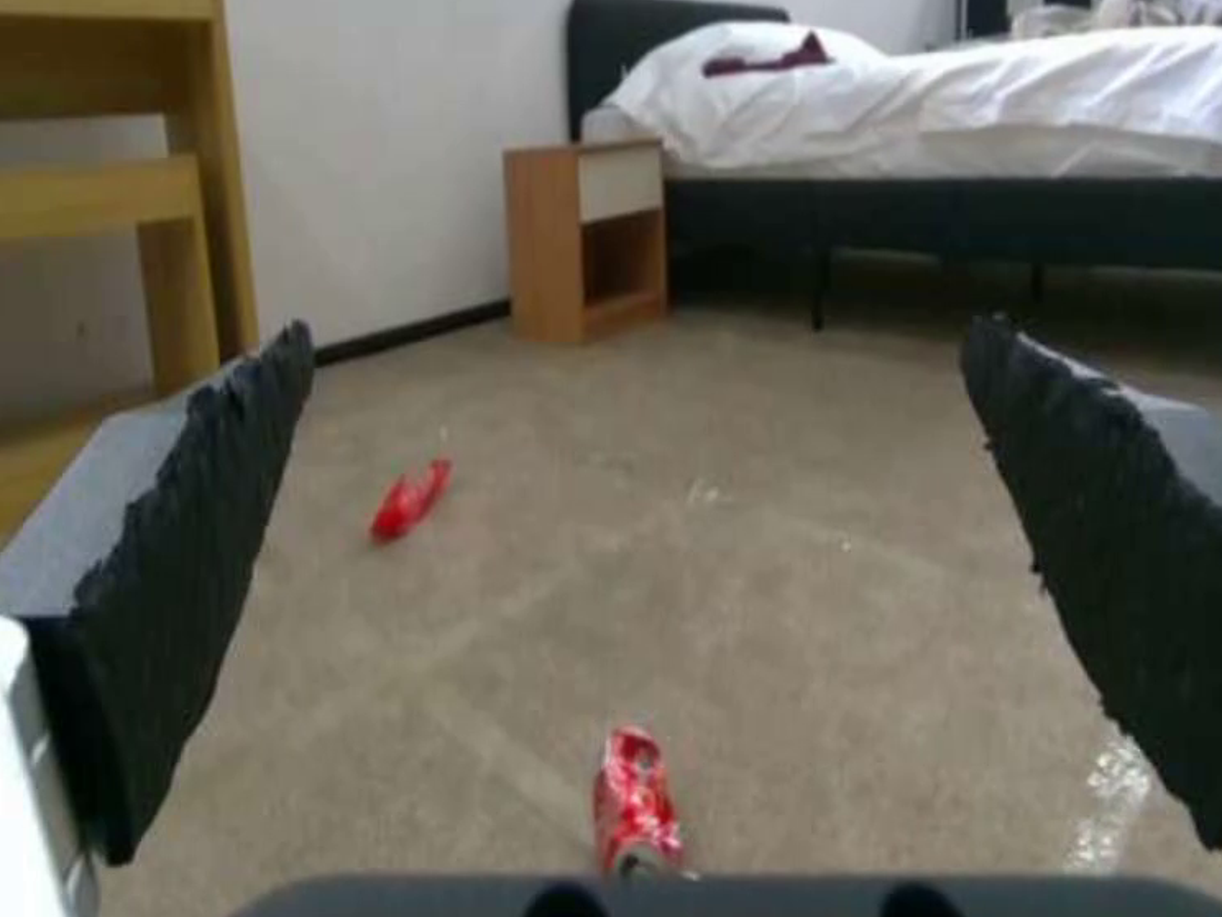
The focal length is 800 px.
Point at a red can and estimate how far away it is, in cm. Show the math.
Pixel: (633, 804)
Edge pixels: (594, 803), (671, 798)
Apparent span = √((671 − 594)² + (803 − 798)²) = 77 px
True span ≈ 6.8 cm
Distance = focal length × true span ÷ apparent span = 800 × 6.8 ÷ 77 = 70.6 cm
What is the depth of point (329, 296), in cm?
234.4
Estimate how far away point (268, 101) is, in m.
2.182
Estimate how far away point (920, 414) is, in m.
1.620
